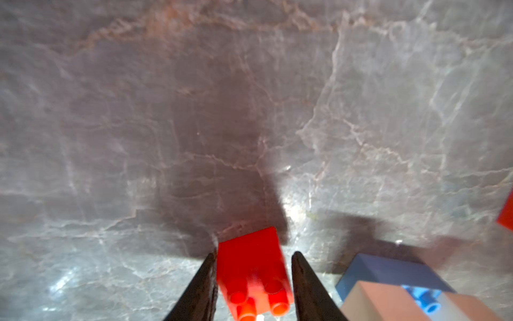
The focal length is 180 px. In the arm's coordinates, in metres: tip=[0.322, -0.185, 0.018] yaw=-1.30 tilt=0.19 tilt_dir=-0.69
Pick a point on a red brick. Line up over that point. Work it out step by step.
Red brick: at (252, 267)
Going straight down, the gripper lands at: (254, 262)
Error right in the image ≈ -0.002 m
Error up in the image ≈ 0.007 m, ignoring height (the point only appears below the landing spot because of the viewpoint)
Image right, in the arm's axes = (cos(yaw), sin(yaw)) = (cos(-1.30), sin(-1.30)) = (0.267, -0.964)
Image up, in the arm's axes = (-sin(yaw), cos(yaw)) = (0.964, 0.267)
Move = error right * image right + error up * image up = -0.002 * (0.267, -0.964) + 0.007 * (0.964, 0.267) = (0.006, 0.004) m
Target = tip + move = (0.322, -0.185) + (0.006, 0.004) = (0.328, -0.181) m
Distance to move = sqrt(0.006^2 + 0.004^2) = 0.007 m
Already lined up (within 0.02 m)? 0.007 < 0.02, so yes
